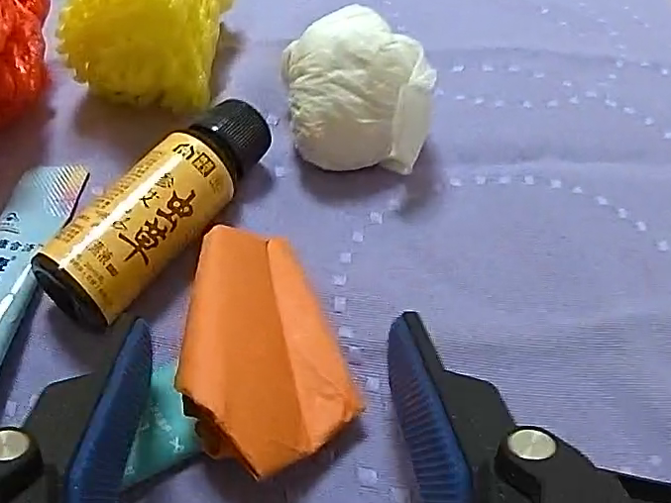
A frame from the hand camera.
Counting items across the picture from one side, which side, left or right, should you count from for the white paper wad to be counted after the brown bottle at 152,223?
left
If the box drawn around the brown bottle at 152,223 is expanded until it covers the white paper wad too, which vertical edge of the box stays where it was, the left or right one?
left
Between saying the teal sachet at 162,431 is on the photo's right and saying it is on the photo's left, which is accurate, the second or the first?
the second
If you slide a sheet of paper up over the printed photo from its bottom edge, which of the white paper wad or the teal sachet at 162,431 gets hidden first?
the teal sachet
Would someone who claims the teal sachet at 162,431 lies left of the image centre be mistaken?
no
